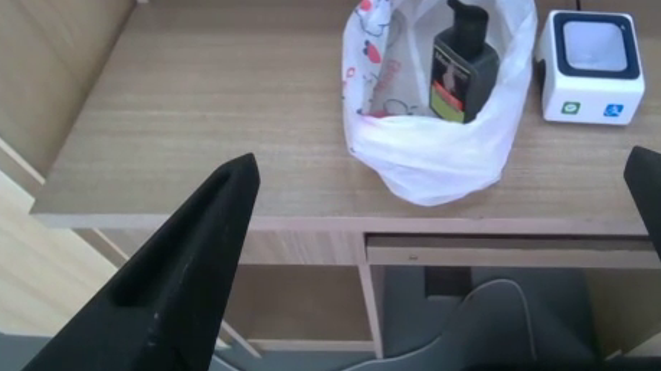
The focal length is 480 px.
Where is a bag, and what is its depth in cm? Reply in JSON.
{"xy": [435, 157], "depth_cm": 42.6}
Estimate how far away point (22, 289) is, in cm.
79.3
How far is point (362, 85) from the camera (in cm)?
44.2
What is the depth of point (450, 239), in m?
0.551
